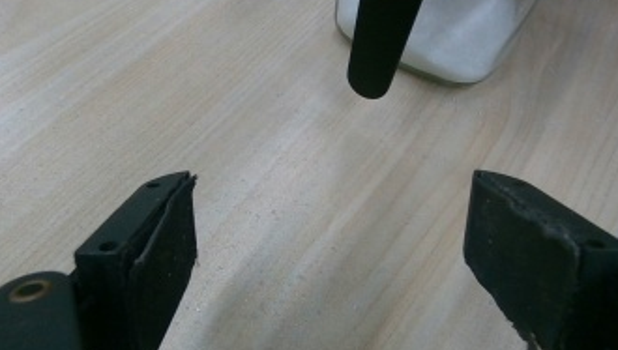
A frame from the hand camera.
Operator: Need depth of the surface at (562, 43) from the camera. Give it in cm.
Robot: about 18.6 cm
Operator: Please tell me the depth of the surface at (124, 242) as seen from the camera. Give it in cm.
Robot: about 6.6 cm
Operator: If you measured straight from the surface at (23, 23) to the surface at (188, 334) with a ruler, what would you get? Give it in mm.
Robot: about 162 mm
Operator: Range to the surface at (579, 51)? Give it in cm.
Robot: about 18.4 cm
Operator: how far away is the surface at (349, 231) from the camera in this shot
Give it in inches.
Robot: about 5.4 in
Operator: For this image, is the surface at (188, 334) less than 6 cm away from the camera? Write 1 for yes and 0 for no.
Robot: 0
